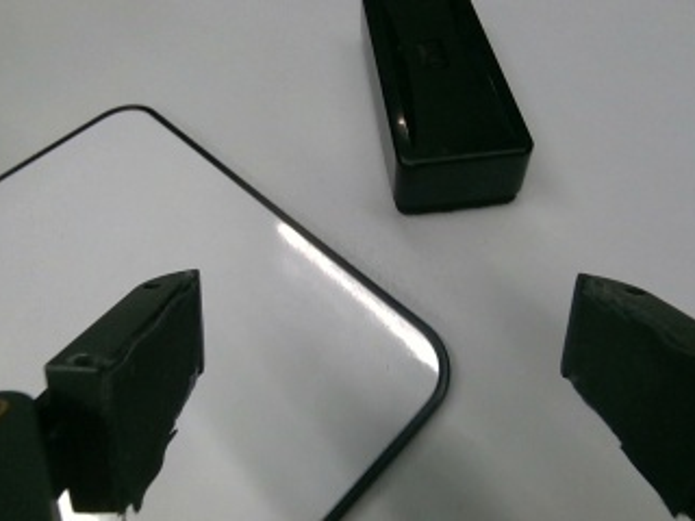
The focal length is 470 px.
### Find the depth of point 591,57. I need it in inches.
9.2 inches

### Find the depth of the block at pixel 439,98. I need it in inches.
7.2 inches

### Find the depth of the board at pixel 92,250. I need it in inches.
7.3 inches

### Find the depth of point 641,48. I need it in inches.
9.2 inches

### Find the depth of point 415,209. I need it in inches.
7.3 inches

### Find the depth of point 515,163. I need it in inches.
6.7 inches

### How far off is point 209,324 from whoever took this picture? I need it in inches.
6.4 inches

### how far away is point 407,335 from the camera in this shot
I need it in inches.
6.2 inches

